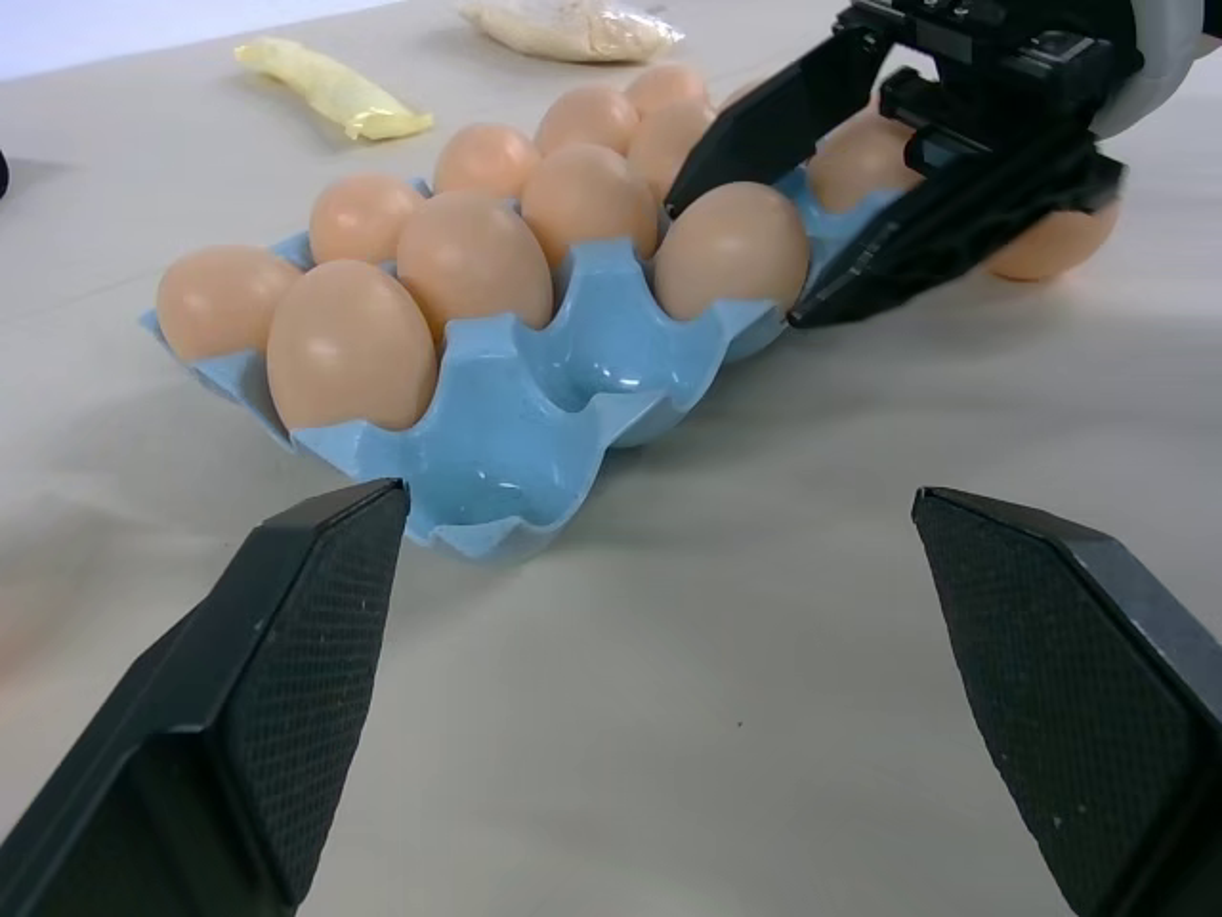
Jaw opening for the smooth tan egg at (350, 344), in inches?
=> 1.5
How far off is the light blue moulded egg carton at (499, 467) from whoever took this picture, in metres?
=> 0.175
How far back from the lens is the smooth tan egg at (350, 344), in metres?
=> 0.173
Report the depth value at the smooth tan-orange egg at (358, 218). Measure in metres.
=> 0.211
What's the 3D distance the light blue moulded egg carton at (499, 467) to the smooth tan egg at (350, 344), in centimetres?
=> 4.4
